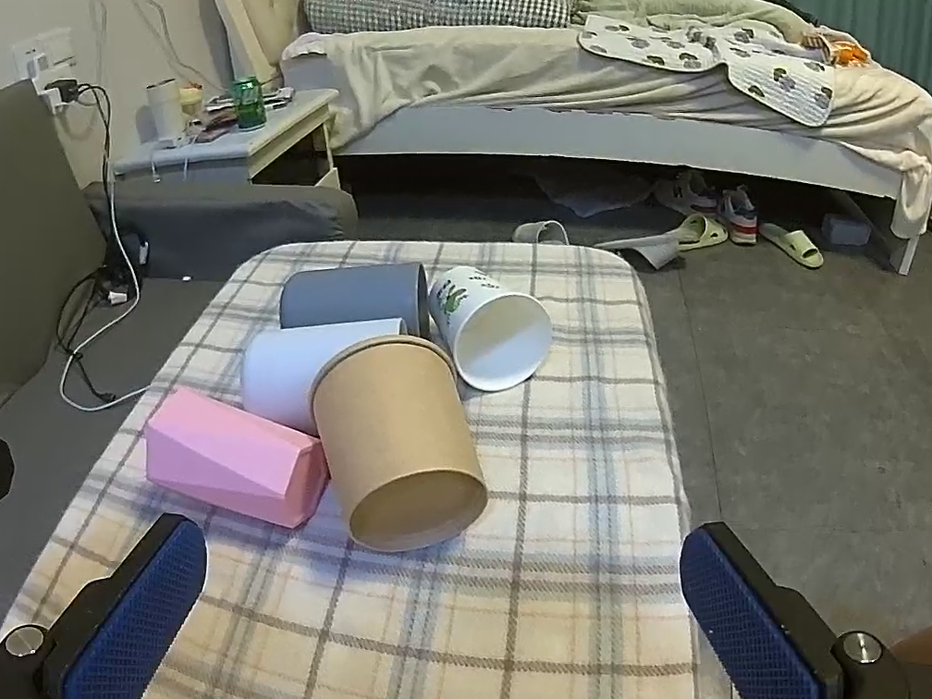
Q1. How much length does the brown paper cup have?
a) 11.4 cm b) 24.3 cm
A1. a

Q2. Determine whether the brown paper cup is narrower than 18 cm.
a) Yes b) No
A2. a

Q3. distance from camera to the brown paper cup?
a) 14.6 cm b) 55.1 cm c) 28.3 cm d) 107.1 cm
A3. c

